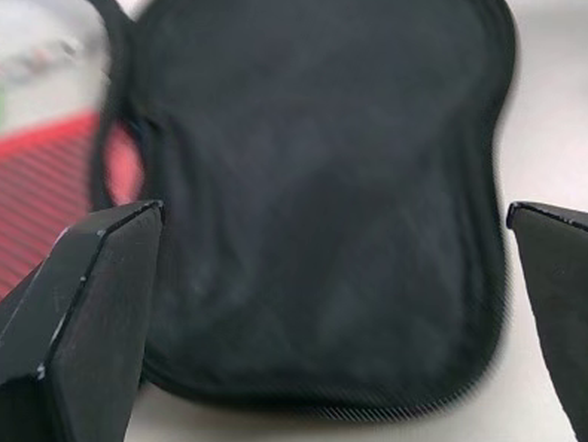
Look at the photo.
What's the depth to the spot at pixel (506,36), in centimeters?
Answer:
Maybe 25.5 cm.
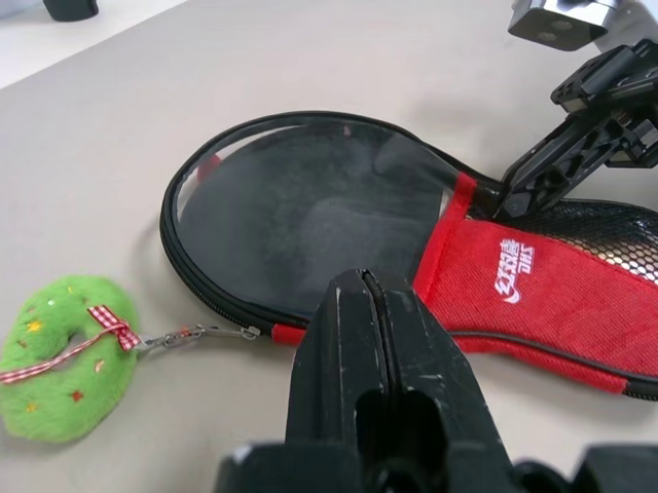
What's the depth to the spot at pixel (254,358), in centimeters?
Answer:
Maybe 18.0 cm.
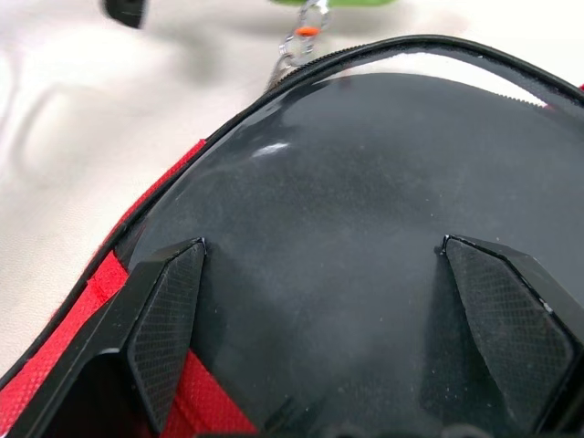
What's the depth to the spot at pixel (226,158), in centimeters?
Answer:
Maybe 12.1 cm.
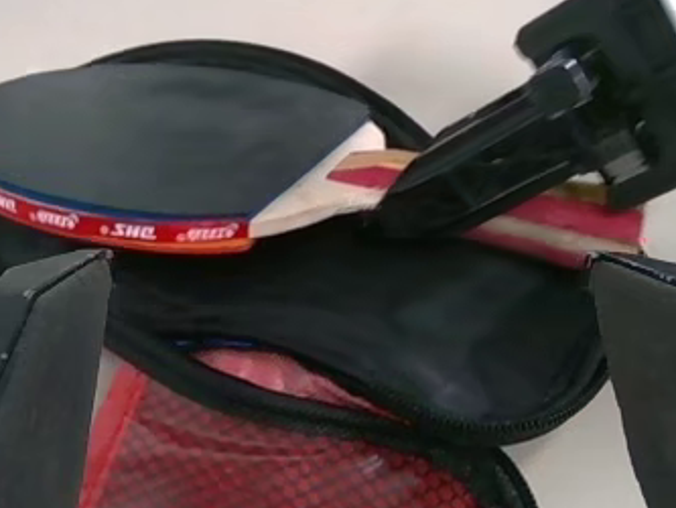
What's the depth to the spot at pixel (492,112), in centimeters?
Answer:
Maybe 23.8 cm.
